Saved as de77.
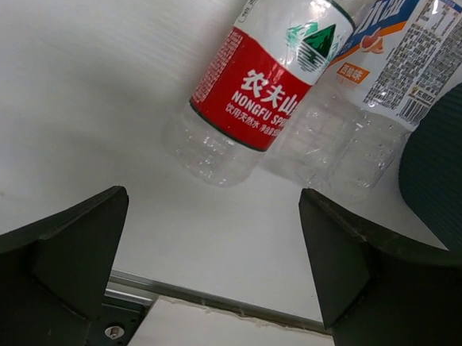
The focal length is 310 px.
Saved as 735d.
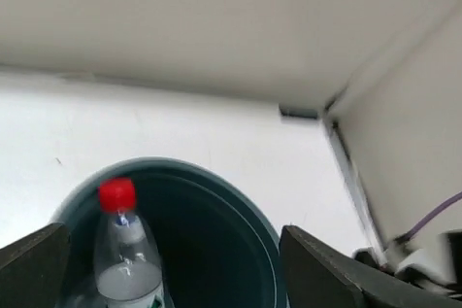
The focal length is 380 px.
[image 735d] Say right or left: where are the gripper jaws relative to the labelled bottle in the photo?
right
